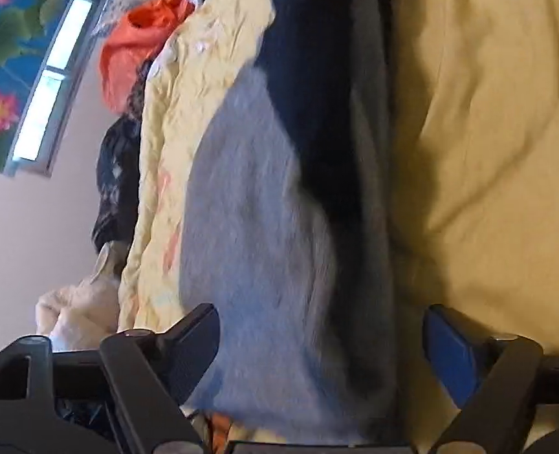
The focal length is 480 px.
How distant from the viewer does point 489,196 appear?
0.140 m

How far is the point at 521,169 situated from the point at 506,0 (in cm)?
6.5

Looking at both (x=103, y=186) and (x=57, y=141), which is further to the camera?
(x=57, y=141)

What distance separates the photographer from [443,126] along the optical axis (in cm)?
16.7

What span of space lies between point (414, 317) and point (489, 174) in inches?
2.04

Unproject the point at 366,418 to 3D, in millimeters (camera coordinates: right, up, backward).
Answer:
(25, -57, -134)

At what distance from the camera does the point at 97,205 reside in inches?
88.67

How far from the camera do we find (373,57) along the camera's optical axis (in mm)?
186

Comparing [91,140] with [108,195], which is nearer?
[108,195]

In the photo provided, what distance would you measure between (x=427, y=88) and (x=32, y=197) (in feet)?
7.624

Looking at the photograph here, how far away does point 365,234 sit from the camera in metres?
0.157

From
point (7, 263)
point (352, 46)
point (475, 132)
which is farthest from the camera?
point (7, 263)

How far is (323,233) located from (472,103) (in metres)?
0.069

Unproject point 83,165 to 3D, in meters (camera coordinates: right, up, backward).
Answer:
(-0.980, 0.292, -2.254)

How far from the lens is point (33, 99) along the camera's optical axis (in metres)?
2.175

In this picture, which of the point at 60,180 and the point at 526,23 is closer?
the point at 526,23

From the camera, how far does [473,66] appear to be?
155 millimetres

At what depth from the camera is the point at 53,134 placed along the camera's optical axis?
2208mm

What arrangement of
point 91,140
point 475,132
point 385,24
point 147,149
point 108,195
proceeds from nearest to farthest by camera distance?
point 475,132
point 385,24
point 147,149
point 108,195
point 91,140

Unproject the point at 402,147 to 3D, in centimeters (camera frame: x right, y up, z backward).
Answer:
(4.9, 3.2, -18.6)

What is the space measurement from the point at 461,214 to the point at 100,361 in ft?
0.390

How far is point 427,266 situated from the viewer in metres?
0.159

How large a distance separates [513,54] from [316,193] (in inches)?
3.30
